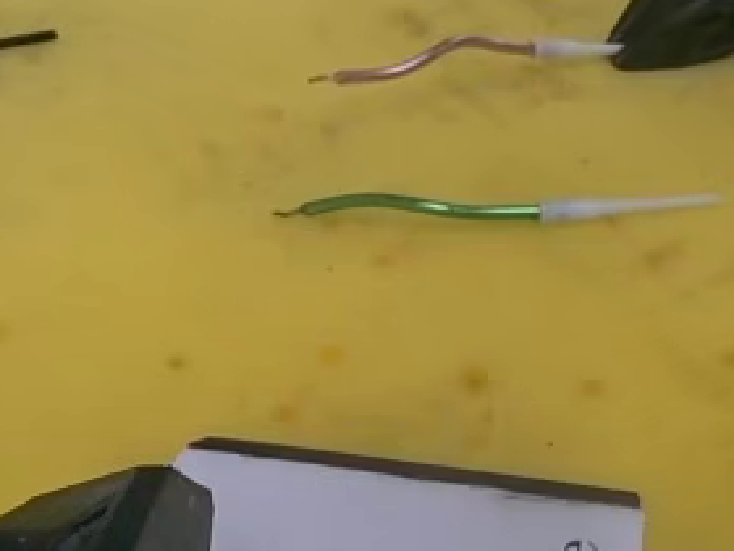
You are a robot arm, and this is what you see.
depth from camera for the surface at column 38, row 80
A: 12.5 in B: 26.4 in C: 56.0 in D: 5.9 in
Answer: A
Let me know whether the surface at column 213, row 153 is farther from the camera than 4.4 in.
A: No B: Yes
Answer: B
Does the camera see the surface at column 412, row 486 at a greater distance than the surface at column 509, row 90?
A: No B: Yes
Answer: A
